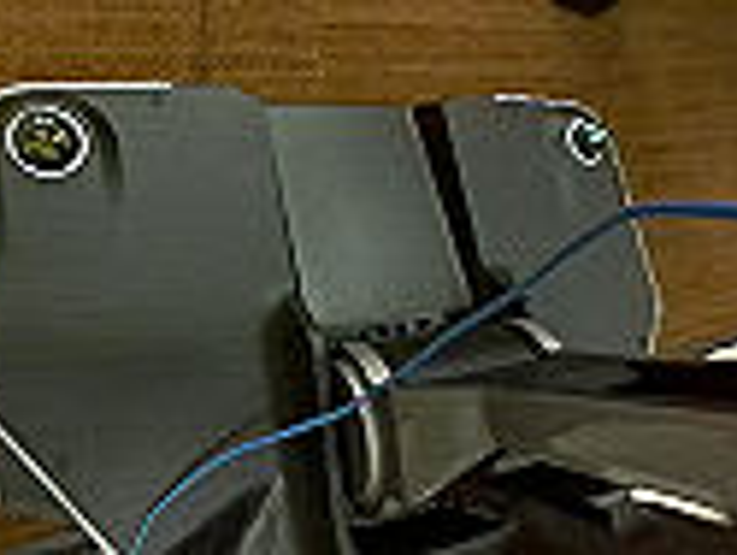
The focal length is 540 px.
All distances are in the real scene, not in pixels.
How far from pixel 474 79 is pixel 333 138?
0.412 metres

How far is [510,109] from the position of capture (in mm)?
587

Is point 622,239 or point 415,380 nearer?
point 415,380

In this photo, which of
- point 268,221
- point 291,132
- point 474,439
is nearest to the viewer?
point 474,439

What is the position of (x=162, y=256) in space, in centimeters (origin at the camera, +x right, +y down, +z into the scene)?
(-15.9, -1.6, 40.9)

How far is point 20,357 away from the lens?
1.185 feet

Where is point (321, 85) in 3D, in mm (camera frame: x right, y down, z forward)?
(-61, -249, 693)

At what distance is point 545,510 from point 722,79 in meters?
1.103

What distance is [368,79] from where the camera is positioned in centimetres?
76.6

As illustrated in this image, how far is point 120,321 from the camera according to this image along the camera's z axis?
38.9 centimetres

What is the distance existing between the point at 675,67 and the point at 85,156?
40.42 inches

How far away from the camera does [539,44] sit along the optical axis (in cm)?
91.6

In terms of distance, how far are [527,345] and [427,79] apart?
534 mm

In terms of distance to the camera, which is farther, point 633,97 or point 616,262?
point 633,97

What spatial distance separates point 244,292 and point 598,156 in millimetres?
435

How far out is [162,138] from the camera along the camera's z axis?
1.406 feet

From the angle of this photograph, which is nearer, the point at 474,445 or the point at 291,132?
the point at 474,445

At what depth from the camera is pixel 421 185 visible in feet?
1.834

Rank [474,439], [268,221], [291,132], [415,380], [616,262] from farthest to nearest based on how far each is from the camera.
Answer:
[616,262], [291,132], [268,221], [415,380], [474,439]

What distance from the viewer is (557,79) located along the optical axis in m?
0.919

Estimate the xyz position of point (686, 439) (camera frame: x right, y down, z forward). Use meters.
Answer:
(0.108, 0.055, 0.184)

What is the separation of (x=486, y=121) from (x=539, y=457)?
0.406 m

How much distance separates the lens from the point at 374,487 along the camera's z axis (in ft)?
1.164
